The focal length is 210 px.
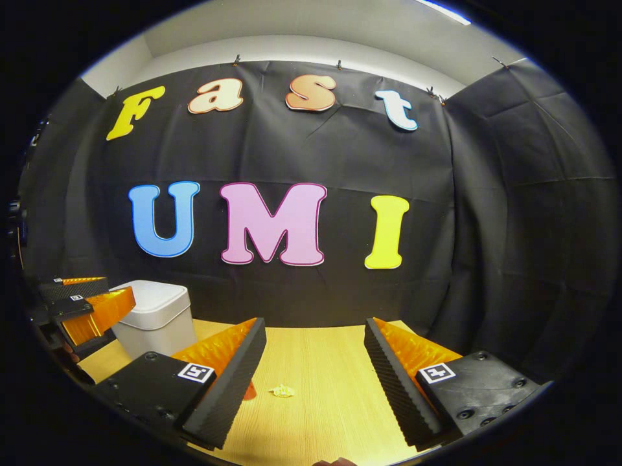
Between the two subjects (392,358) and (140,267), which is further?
(140,267)

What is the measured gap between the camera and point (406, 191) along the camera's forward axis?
78.4cm

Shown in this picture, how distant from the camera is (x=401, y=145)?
782 millimetres

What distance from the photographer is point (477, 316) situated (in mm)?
666

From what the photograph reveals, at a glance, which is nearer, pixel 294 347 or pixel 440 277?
pixel 294 347

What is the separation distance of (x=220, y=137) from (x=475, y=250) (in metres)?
1.195

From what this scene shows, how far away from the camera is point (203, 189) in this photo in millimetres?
652

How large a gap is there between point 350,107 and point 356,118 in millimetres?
67

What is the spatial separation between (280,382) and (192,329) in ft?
0.991

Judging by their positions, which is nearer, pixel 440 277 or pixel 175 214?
pixel 175 214

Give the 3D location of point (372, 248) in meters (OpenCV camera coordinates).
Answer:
(0.233, 0.065, 0.767)

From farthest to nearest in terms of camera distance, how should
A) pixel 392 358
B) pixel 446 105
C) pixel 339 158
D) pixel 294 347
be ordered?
pixel 446 105 → pixel 339 158 → pixel 294 347 → pixel 392 358

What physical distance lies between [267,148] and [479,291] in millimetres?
1127

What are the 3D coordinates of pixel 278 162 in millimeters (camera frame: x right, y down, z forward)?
(-111, -282, 687)

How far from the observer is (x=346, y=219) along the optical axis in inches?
29.15

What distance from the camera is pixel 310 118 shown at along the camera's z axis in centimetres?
70.9

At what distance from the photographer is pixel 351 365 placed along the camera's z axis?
528 mm

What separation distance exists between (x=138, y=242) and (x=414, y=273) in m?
1.177

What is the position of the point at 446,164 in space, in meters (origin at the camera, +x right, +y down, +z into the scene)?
(0.677, -0.399, 0.834)

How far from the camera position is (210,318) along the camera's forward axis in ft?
2.414

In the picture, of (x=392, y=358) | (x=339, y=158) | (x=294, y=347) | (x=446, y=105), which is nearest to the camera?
(x=392, y=358)

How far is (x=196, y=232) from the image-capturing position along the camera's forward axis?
667 mm

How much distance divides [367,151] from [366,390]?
0.928 m
